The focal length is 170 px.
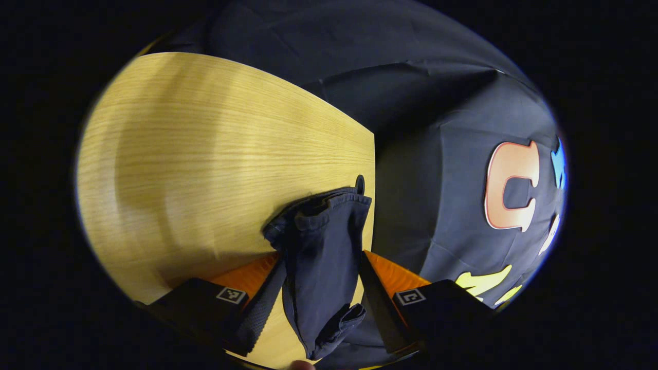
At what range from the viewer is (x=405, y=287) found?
7.6 centimetres

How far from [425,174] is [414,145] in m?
0.103

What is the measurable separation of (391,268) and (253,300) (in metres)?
0.097

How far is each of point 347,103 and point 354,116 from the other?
6.5 cm

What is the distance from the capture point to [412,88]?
378 mm

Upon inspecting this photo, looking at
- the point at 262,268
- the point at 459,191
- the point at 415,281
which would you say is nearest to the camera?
the point at 415,281

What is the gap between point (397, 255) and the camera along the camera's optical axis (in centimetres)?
47.5

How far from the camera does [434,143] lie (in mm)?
384

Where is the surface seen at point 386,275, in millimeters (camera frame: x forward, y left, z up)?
(94, -40, -68)

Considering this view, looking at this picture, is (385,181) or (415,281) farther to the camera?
(385,181)

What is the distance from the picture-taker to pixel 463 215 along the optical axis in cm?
36.6

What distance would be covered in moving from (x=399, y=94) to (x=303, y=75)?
0.318m

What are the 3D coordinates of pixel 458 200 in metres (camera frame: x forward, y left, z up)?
(0.372, -0.379, -0.040)

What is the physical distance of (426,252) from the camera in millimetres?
421

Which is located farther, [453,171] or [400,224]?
[400,224]

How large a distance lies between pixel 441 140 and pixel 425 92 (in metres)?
0.185

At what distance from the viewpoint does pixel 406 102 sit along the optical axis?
40.8 centimetres

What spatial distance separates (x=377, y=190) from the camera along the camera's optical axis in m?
0.498

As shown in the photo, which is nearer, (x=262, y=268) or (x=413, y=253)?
(x=262, y=268)

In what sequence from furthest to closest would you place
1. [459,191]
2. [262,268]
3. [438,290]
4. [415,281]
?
[459,191] > [262,268] > [415,281] > [438,290]

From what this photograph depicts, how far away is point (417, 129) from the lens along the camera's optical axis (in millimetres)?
407

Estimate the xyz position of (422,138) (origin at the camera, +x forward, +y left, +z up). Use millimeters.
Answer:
(401, -271, 165)

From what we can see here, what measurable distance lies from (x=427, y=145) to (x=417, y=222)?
26.0cm
